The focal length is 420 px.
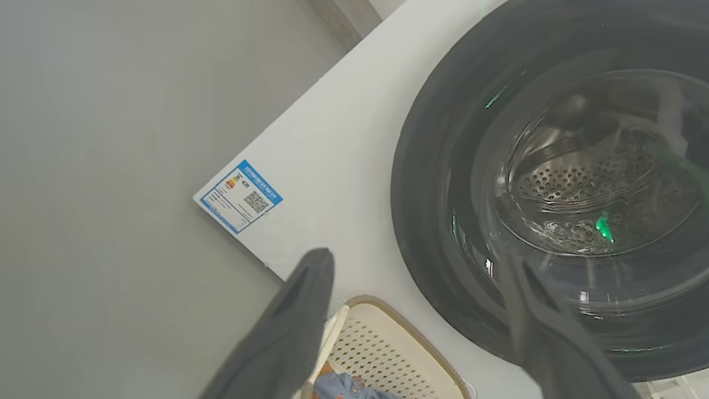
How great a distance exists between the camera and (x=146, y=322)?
50.8 cm

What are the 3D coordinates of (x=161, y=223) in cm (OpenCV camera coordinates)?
(-24.5, 3.2, 58.5)

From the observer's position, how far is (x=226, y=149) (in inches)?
28.75

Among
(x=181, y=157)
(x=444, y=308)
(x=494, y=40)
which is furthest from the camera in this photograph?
(x=181, y=157)

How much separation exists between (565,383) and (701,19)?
390 mm

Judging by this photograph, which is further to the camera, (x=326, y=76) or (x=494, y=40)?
(x=326, y=76)

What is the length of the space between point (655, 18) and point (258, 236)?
52.2cm

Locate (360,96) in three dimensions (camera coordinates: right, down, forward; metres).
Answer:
(0.009, -0.109, 0.453)

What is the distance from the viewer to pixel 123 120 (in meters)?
0.626

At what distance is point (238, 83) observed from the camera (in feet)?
2.771

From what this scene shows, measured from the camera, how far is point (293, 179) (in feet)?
1.756

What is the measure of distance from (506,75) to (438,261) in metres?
0.227

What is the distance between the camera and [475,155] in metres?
0.440

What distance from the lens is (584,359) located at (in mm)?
61

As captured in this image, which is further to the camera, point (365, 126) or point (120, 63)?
point (120, 63)

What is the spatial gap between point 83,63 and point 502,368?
737 mm

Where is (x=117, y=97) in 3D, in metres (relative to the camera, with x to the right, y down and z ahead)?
(-0.325, -0.142, 0.640)

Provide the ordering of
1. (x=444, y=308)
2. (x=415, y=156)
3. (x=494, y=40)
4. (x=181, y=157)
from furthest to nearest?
1. (x=181, y=157)
2. (x=444, y=308)
3. (x=415, y=156)
4. (x=494, y=40)

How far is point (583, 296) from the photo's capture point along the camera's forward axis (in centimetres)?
49.6

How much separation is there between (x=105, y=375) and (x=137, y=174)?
258 mm

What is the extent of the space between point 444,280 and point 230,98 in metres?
0.532

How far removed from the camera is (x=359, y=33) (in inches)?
43.03
